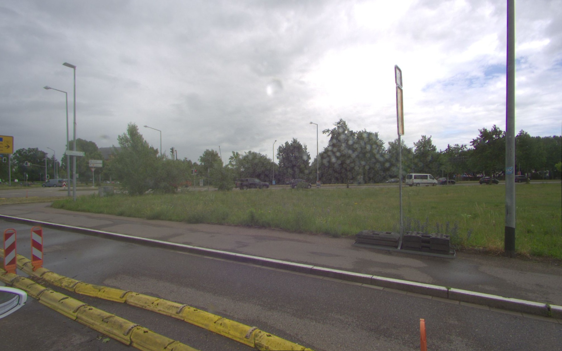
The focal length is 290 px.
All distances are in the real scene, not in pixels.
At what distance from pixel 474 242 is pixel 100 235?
9.67 m

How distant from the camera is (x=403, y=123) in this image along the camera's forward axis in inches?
233

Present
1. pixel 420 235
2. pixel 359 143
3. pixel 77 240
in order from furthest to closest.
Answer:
1. pixel 359 143
2. pixel 77 240
3. pixel 420 235

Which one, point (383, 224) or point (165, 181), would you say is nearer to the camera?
point (383, 224)

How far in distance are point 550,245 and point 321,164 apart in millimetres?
66142

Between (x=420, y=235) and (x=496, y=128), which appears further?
(x=496, y=128)

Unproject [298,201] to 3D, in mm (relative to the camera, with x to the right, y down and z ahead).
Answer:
(1052, 1255, 18106)

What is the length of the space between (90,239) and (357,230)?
7245mm

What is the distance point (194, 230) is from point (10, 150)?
18375mm

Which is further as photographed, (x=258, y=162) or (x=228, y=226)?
(x=258, y=162)

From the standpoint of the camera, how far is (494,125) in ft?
170

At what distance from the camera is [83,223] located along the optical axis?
10.1 meters

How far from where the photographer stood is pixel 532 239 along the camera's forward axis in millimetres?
5686

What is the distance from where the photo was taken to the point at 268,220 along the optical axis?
8.57 metres

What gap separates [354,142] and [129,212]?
36.6 m

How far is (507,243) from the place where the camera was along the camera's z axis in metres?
5.94

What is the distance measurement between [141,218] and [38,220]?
4.05 meters

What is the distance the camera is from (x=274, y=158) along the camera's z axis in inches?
2701

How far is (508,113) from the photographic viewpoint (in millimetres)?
5185

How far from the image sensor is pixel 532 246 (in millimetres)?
5654

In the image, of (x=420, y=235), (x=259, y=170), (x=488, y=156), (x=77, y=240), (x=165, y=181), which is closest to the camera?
(x=420, y=235)

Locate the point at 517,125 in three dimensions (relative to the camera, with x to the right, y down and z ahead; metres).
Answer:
(4.26, -0.96, 5.19)

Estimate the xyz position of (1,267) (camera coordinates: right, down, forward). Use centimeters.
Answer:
(-1764, 527, 1811)
